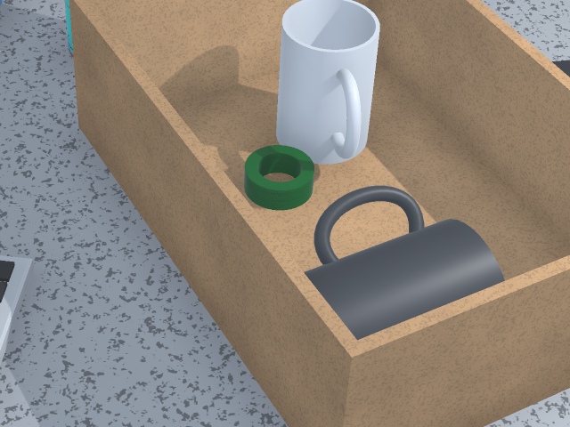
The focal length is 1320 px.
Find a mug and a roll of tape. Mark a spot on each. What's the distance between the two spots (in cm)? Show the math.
Mug: at (327, 78), depth ~ 92.7 cm
Roll of tape: at (278, 190), depth ~ 92.8 cm
Offset across the image ~ 8.6 cm
Depth offset = 92.8 - 92.7 = 0.1 cm
Total distance = sqrt(offset across the image**2 + depth offset**2) = sqrt(8.6**2 + 0.1**2) = 8.6 cm
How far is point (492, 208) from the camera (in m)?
0.953
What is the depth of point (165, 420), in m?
0.801
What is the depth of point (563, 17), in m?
1.147
